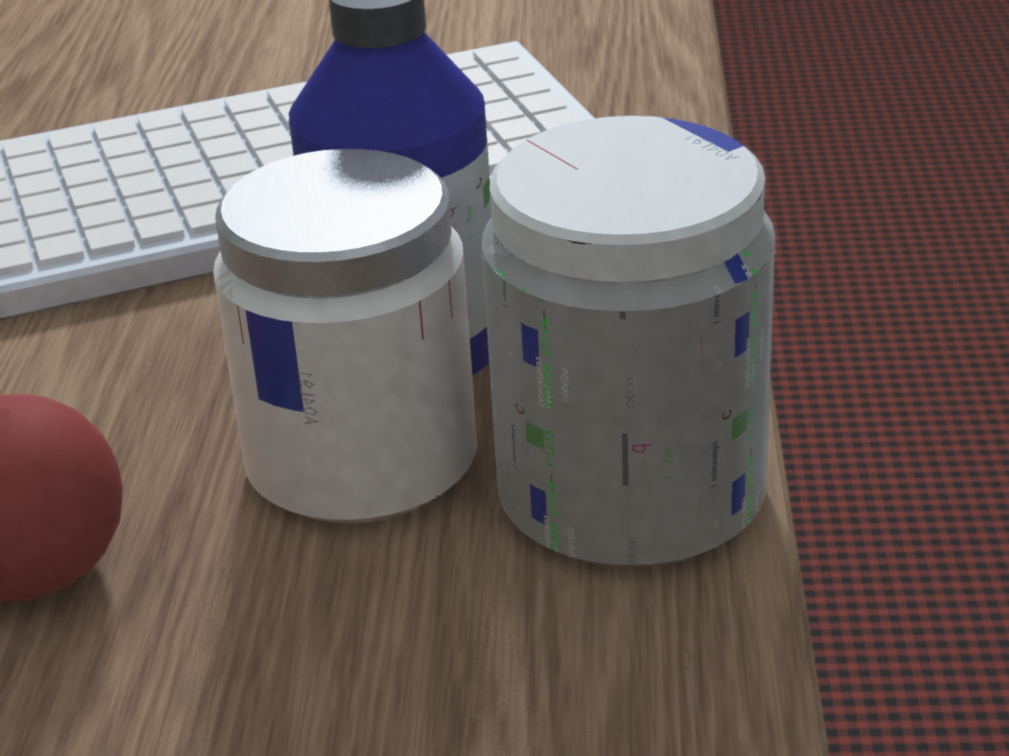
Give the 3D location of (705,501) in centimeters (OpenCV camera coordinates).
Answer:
(5.7, 3.5, 51.9)

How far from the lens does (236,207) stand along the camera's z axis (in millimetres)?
531

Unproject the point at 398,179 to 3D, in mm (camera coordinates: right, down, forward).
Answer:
(-31, -59, 541)

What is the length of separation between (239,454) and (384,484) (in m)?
0.069

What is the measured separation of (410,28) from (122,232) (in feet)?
0.575

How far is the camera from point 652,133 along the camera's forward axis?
1.713ft

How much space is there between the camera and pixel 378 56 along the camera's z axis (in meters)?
0.570

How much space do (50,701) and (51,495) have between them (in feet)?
0.185

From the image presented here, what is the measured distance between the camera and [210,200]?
0.708 meters

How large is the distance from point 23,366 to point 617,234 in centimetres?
26.5

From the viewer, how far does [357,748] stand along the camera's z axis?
0.478 meters

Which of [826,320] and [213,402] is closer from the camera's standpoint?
[213,402]

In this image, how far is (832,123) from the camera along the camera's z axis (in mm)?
2524

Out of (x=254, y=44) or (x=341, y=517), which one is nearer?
(x=341, y=517)

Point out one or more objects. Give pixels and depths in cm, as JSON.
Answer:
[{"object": "jar", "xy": [346, 333], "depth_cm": 51.5}]

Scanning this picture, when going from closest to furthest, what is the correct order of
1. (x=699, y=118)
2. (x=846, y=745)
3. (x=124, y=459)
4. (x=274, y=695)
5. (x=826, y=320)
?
1. (x=274, y=695)
2. (x=124, y=459)
3. (x=699, y=118)
4. (x=846, y=745)
5. (x=826, y=320)

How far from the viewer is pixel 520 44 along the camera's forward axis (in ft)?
2.736

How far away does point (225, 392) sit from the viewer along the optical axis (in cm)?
62.4
